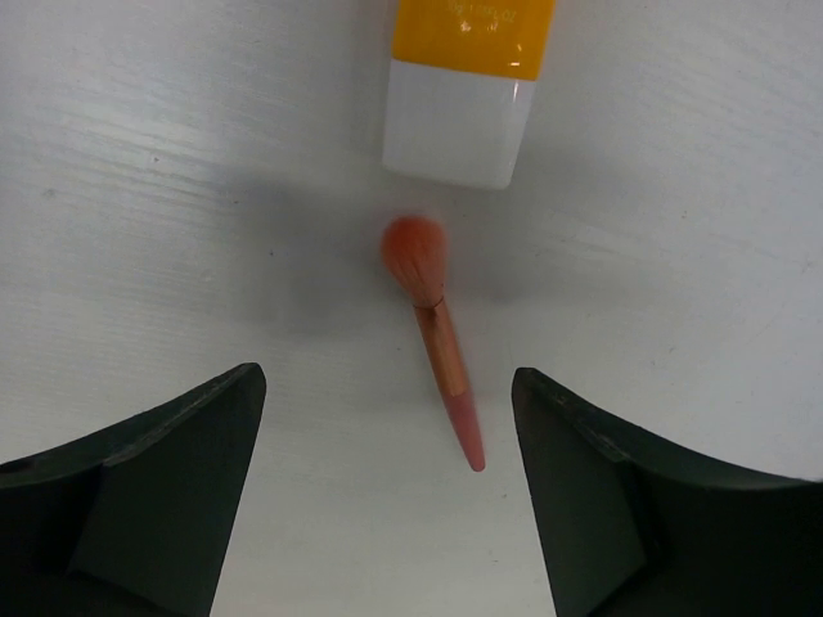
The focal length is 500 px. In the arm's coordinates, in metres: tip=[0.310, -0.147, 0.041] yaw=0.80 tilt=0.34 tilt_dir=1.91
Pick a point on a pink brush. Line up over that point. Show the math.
Pink brush: pixel (437, 341)
Spot straight below the gripper: (379, 326)
Offset right in the image ≈ 0.019 m
Offset up in the image ≈ -0.004 m
Image right, in the arm's axes = (cos(yaw), sin(yaw)) = (cos(0.80), sin(0.80)) = (0.697, 0.717)
Image up, in the arm's axes = (-sin(yaw), cos(yaw)) = (-0.717, 0.697)
Move = offset right × image right + offset up × image up = 0.019 × (0.697, 0.717) + (-0.004) × (-0.717, 0.697) = (0.016, 0.011) m
Target = tip + move = (0.310, -0.147) + (0.016, 0.011) = (0.326, -0.136) m
Distance to move = √(0.016² + 0.011²) = 0.019 m
Lined up before the move (within 0.02 m)? 0.019 < 0.02, so yes
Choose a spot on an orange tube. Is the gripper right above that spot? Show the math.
Orange tube: pixel (463, 90)
Spot straight below the gripper: (379, 326)
Offset right in the image ≈ 0.020 m
Offset up in the image ≈ 0.077 m
Image right, in the arm's axes = (cos(yaw), sin(yaw)) = (cos(0.80), sin(0.80)) = (0.697, 0.717)
Image up, in the arm's axes = (-sin(yaw), cos(yaw)) = (-0.717, 0.697)
Move = offset right × image right + offset up × image up = 0.020 × (0.697, 0.717) + 0.077 × (-0.717, 0.697) = (-0.041, 0.068) m
Target = tip + move = (0.310, -0.147) + (-0.041, 0.068) = (0.269, -0.079) m
Distance to move = √((-0.041)² + 0.068²) = 0.079 m
Lined up (within 0.02 m)? 0.079 ≥ 0.02, so no
